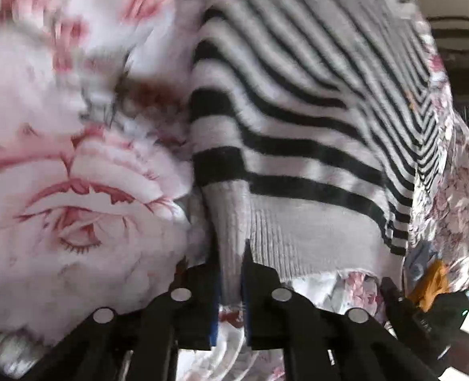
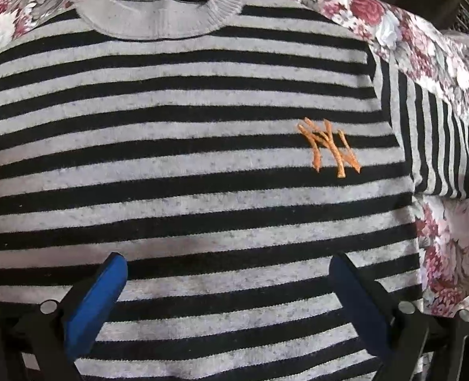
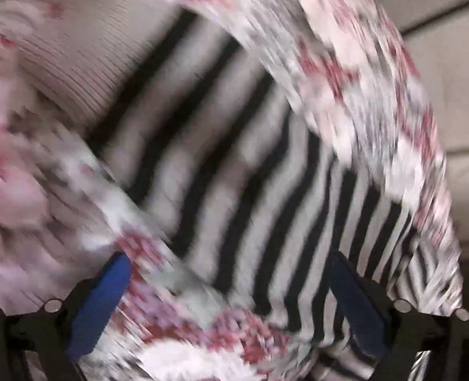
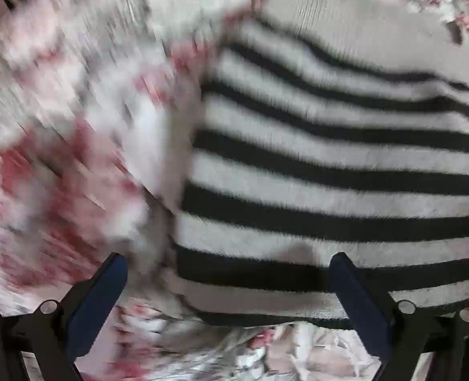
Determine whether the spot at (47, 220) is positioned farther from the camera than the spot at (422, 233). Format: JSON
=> {"estimate": true}
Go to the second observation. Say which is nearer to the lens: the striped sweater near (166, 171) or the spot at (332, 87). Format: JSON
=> {"estimate": "striped sweater near (166, 171)"}
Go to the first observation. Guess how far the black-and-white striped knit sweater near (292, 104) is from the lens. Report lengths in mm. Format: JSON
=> {"estimate_mm": 139}
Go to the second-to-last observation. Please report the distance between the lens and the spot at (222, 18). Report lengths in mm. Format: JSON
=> {"estimate_mm": 121}
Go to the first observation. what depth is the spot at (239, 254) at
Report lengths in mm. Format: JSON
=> {"estimate_mm": 94}
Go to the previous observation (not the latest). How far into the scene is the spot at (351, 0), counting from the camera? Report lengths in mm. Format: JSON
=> {"estimate_mm": 179}
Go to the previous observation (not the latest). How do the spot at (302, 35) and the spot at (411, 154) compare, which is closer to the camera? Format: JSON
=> {"estimate": "spot at (302, 35)"}
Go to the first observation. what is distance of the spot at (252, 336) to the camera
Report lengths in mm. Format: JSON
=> {"estimate_mm": 59}
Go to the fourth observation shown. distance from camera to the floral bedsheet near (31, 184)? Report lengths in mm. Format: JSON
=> {"estimate_mm": 166}
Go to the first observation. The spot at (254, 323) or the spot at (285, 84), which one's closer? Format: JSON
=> {"estimate": "spot at (254, 323)"}
